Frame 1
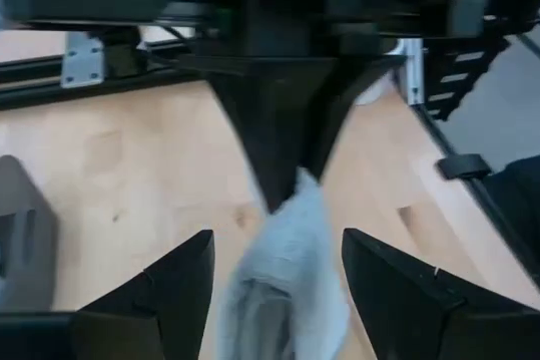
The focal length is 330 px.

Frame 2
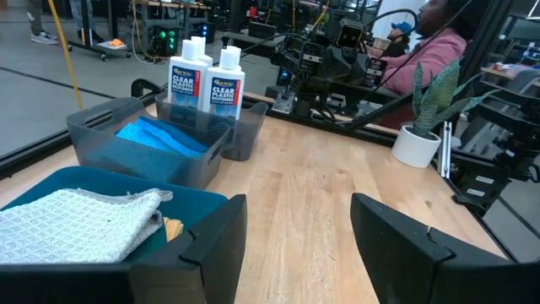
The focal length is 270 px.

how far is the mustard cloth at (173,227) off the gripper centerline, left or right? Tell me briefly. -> Around 108 millimetres left.
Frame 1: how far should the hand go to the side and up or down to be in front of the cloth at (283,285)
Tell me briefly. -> Move the gripper 4 millimetres right and 21 millimetres down.
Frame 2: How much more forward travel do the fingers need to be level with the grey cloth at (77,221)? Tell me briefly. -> 75 millimetres forward.
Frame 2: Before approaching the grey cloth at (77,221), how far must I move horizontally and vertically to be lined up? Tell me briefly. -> I'd say 156 millimetres left and 60 millimetres down.
